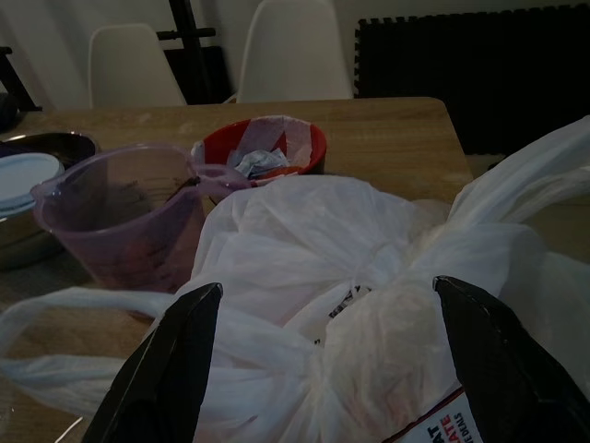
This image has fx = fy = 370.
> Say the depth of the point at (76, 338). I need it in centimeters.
~30.2 cm
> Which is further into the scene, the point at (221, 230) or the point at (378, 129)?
the point at (378, 129)
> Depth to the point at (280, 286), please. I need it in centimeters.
~18.4 cm
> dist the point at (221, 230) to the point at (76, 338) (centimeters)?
~18.9 cm
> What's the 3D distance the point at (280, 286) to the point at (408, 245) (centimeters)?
~6.7 cm
